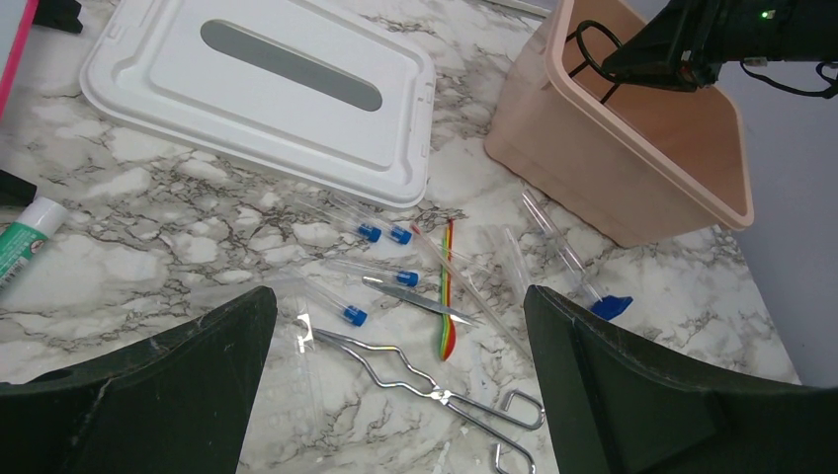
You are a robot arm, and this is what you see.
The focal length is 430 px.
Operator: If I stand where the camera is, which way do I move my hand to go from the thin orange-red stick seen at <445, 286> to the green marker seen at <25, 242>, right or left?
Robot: Left.
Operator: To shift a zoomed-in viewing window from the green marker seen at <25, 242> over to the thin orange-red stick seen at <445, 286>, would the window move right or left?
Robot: Right.
